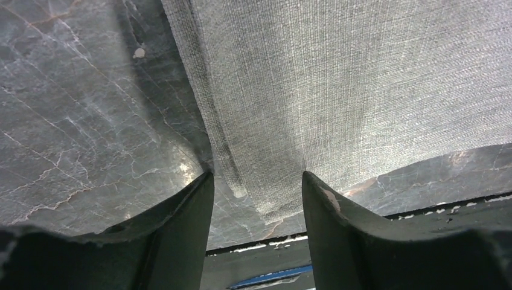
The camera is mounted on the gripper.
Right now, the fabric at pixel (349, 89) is 0.07m from the gripper tips.
